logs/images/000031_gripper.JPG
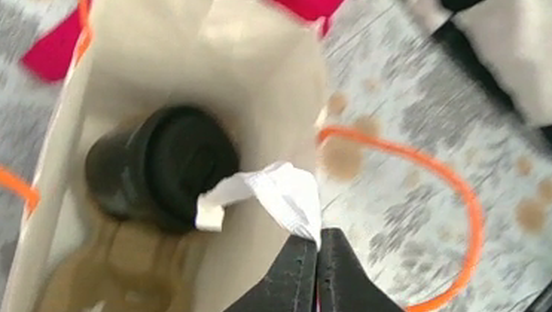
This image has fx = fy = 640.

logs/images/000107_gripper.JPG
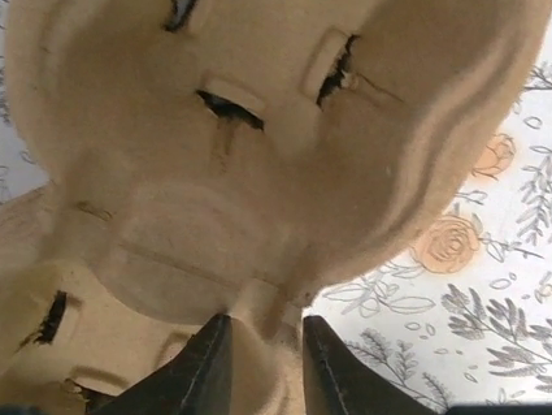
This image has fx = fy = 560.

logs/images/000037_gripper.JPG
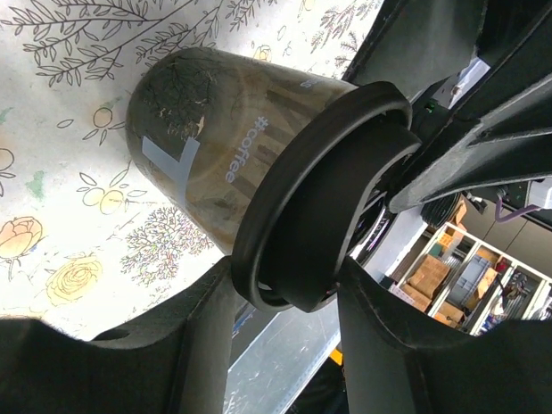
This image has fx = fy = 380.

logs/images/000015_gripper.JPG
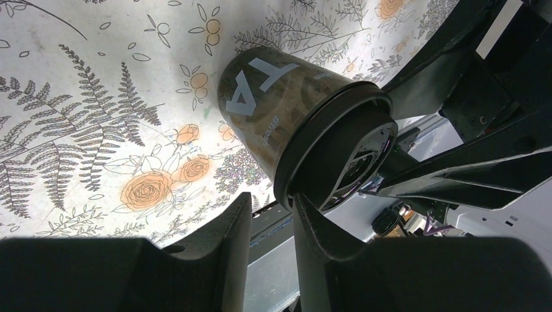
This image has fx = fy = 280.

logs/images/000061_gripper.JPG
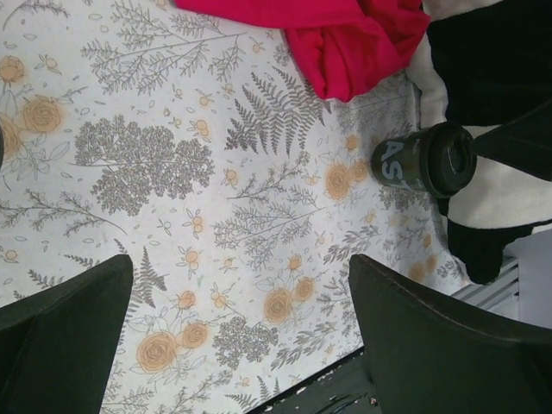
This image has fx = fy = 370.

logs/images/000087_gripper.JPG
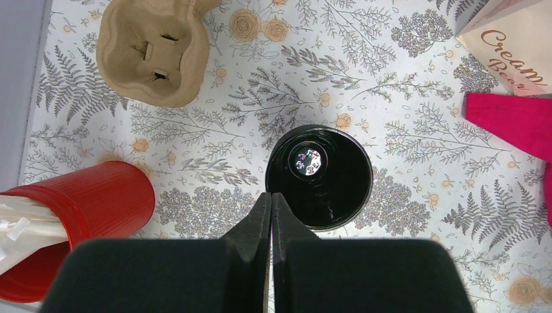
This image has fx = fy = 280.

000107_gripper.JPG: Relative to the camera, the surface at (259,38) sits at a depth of 0.144 meters.
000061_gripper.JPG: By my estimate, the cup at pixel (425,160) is 0.427 meters from the camera.
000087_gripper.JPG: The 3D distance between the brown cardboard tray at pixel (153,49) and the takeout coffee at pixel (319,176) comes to 0.241 meters.
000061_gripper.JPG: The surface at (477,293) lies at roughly 0.687 meters from the camera.
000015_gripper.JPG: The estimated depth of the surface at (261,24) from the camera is 0.198 meters.
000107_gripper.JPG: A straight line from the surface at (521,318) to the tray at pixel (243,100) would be 0.177 meters long.
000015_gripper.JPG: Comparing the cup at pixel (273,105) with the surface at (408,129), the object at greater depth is the surface at (408,129).
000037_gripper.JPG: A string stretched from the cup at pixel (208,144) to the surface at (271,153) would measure 0.027 meters.
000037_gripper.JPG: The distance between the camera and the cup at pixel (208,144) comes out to 0.125 meters.
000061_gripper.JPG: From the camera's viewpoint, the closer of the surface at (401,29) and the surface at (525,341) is the surface at (525,341).
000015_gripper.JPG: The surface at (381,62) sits 0.332 meters from the camera.
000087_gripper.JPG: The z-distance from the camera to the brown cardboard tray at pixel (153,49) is 0.324 meters.
